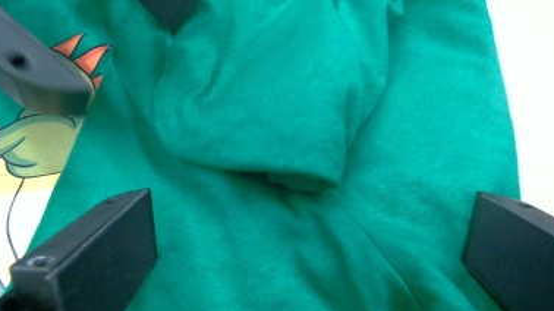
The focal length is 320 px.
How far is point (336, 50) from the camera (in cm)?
8.4
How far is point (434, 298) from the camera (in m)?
0.07
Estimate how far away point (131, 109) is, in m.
0.10
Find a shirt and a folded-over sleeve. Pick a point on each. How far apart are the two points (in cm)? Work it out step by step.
Shirt: pixel (274, 242), depth ≈ 8.2 cm
Folded-over sleeve: pixel (260, 110), depth ≈ 7.8 cm
Difference across the image ≈ 3.3 cm
Depth difference = 8.2 - 7.8 = 0.4 cm
Distance = √(difference across the image² + depth difference²) = √(3.3² + 0.4²) = 3.3 cm
